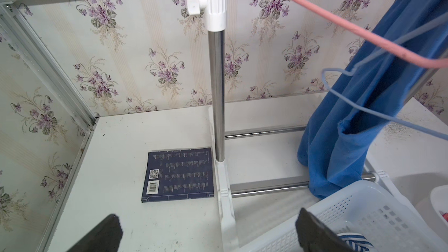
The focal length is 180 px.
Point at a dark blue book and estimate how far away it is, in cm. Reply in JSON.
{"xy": [179, 171], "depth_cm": 49.3}
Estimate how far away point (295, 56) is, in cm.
60.3
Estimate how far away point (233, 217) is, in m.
0.385
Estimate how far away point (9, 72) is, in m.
0.432
